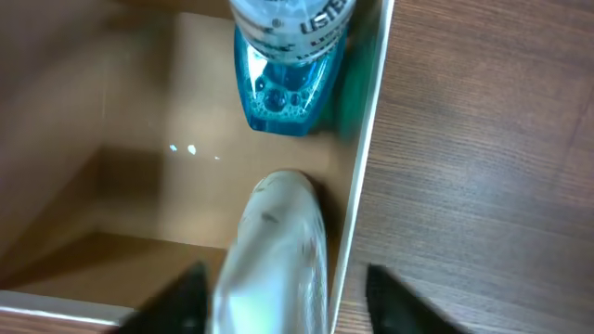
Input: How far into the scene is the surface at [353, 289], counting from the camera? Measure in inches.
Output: I'd estimate 10.1 in.
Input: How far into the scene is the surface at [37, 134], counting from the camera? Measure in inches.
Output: I'd estimate 6.9 in.
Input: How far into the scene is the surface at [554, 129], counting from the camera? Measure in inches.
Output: I'd estimate 9.5 in.
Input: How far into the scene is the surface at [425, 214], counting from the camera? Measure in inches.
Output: I'd estimate 9.8 in.
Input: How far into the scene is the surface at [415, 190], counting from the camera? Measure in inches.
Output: I'd estimate 9.7 in.
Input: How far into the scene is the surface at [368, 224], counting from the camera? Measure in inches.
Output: I'd estimate 9.8 in.
